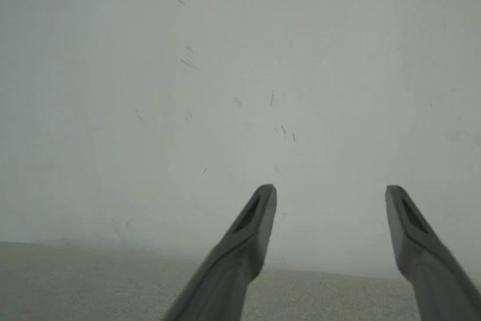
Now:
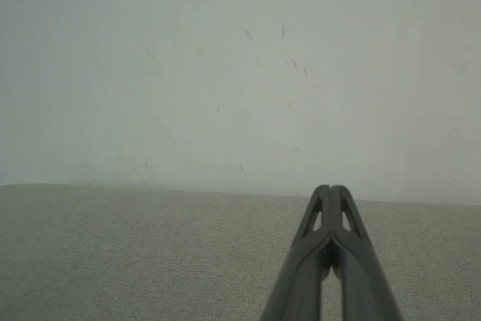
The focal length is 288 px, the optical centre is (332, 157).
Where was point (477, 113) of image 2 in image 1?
[474, 181]
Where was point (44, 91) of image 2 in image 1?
[32, 148]
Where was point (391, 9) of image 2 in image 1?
[381, 78]
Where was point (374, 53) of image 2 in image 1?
[364, 120]
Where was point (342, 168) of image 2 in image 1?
[333, 235]
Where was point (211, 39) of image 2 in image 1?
[200, 104]
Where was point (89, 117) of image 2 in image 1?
[74, 176]
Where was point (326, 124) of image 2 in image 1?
[316, 189]
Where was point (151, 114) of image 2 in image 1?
[136, 175]
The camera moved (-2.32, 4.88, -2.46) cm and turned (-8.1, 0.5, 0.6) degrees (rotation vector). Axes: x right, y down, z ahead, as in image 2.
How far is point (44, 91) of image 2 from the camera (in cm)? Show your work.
Match in image 1: (32, 148)
Lens distortion: too large to triangulate
Depth by eye ≈ 61.3 cm
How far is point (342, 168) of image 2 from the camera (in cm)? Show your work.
Match in image 1: (333, 235)
Lens distortion: small
Corrected for the turn = (333, 235) rotated by (8.1, -0.5, -0.6) degrees = (331, 193)
Shift in y = 193 − 168 = 25 px
Pixels from centre = 193 − 157 = 36 px
Depth = (focal length × move down − pixels from centre × move ahead) ÷ shift = (288 × 4.88 − 36 × (-2.46)) ÷ 25 = (1405.44 − (-88.56)) ÷ 25 = 1494 ÷ 25 = 59.8 cm
